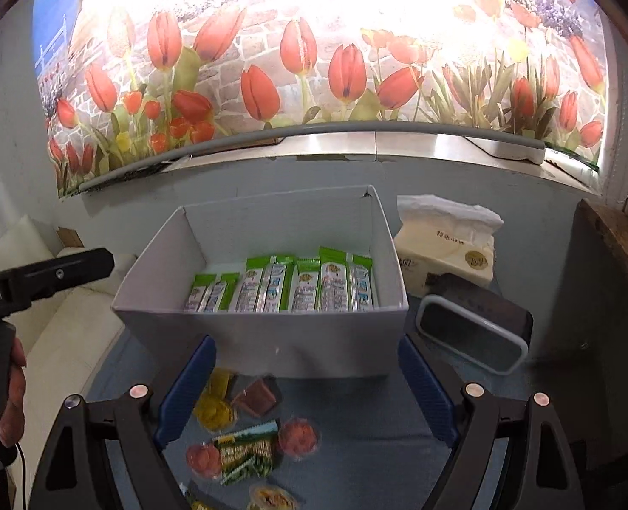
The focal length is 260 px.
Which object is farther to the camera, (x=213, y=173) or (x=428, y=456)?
(x=213, y=173)

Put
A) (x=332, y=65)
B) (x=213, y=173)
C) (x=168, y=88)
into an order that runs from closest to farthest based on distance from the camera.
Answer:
(x=332, y=65) → (x=168, y=88) → (x=213, y=173)

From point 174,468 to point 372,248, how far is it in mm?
382

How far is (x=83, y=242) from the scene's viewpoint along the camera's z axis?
794 millimetres

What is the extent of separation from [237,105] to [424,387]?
45.6 centimetres

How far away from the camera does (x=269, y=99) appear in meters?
0.369

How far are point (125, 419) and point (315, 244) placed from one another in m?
0.354

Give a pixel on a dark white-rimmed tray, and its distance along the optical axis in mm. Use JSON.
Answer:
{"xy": [471, 333], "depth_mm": 230}

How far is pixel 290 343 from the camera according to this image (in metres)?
0.214

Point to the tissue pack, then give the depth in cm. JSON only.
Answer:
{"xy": [449, 249], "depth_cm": 28.1}

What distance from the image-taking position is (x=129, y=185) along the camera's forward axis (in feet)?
1.820

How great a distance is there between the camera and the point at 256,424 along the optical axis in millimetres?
223

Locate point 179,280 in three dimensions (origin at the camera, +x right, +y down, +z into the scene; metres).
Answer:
(-0.197, 0.036, 0.347)

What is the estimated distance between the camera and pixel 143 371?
0.891ft

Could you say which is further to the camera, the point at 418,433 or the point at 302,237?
the point at 302,237

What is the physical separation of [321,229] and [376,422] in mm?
262

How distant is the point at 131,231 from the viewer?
66.6 centimetres

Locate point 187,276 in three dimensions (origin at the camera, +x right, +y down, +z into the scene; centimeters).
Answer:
(-19.5, 3.2, 37.0)

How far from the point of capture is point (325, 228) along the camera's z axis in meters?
0.375
